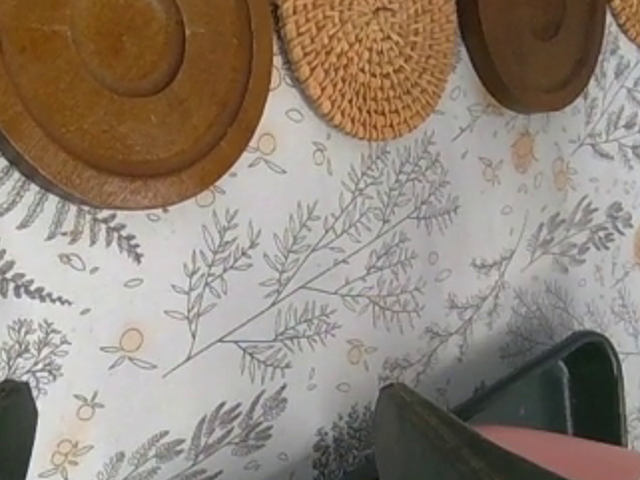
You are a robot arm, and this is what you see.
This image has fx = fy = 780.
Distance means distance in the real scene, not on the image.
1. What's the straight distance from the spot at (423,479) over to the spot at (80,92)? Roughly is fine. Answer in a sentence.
distance from the spot at (423,479) to the spot at (80,92) is roughly 16 centimeters
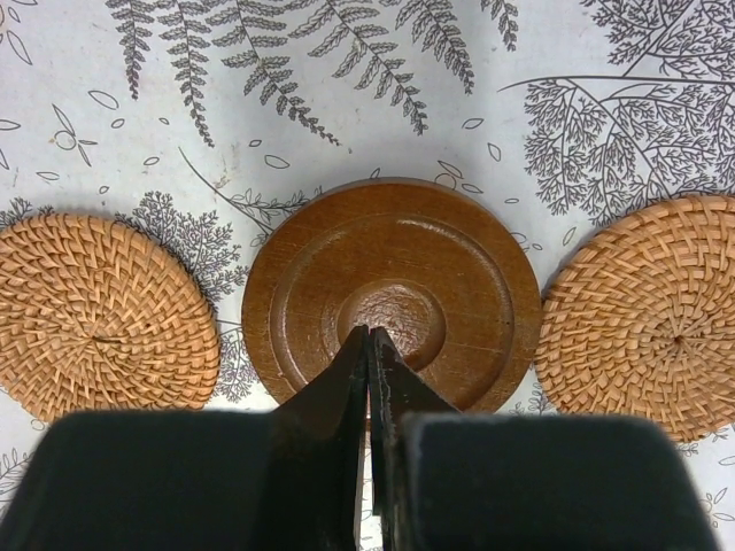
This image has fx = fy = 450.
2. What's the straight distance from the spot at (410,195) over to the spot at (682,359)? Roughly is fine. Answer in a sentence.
distance from the spot at (410,195) to the spot at (682,359) is roughly 13 centimeters
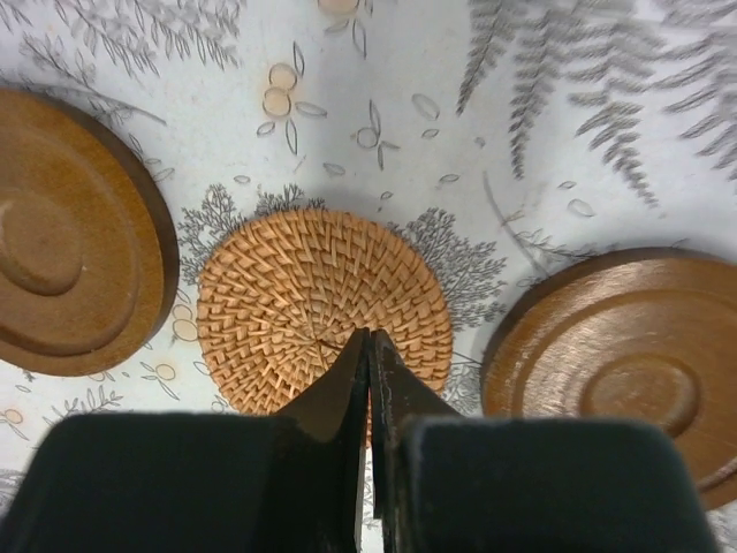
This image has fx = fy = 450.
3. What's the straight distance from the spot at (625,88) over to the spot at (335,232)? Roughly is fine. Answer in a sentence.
distance from the spot at (625,88) to the spot at (335,232) is roughly 10 centimeters
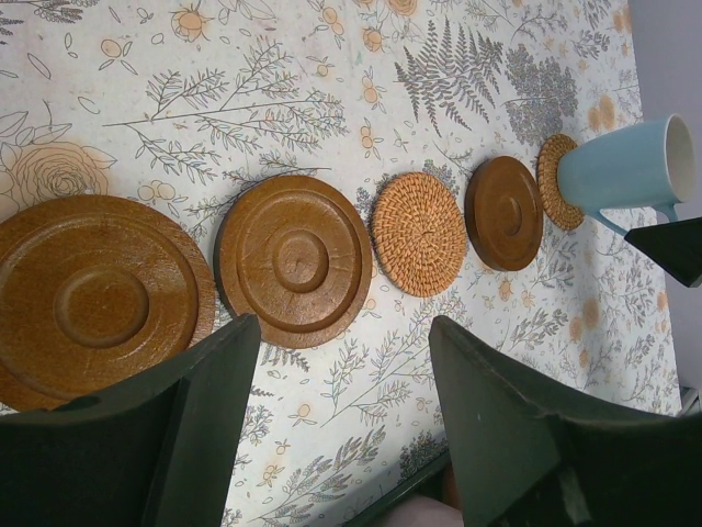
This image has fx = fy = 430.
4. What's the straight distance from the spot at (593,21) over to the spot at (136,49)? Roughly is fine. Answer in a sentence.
distance from the spot at (593,21) to the spot at (136,49) is roughly 56 centimeters
